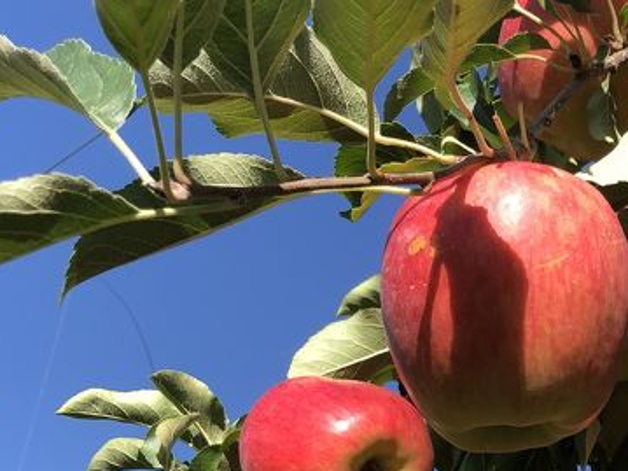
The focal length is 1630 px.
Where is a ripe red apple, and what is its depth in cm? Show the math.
Position in the image: (506, 305)
Endpoints: (506, 161), (506, 449)
Apparent size = 449 - 161 = 288 px
Actual size: about 9.2 cm
Distance = focal length * actual size / apparent size = 1630 * 9.2 / 288 = 52.1 cm
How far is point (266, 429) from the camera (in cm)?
64.6
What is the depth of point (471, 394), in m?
0.53
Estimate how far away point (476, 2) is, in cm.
49.0
